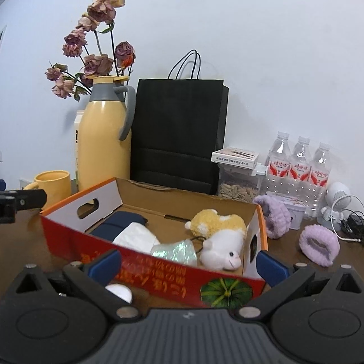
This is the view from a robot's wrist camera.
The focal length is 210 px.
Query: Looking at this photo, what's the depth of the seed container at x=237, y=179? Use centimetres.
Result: 48.4 cm.
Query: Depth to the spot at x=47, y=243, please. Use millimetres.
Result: 280 mm.
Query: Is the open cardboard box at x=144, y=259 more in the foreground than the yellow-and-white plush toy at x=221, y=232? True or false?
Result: True.
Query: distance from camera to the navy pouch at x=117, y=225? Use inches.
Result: 13.4 in.
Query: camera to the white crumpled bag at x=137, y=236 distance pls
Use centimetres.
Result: 31.8 cm.
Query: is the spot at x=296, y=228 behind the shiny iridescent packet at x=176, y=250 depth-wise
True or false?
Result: True.
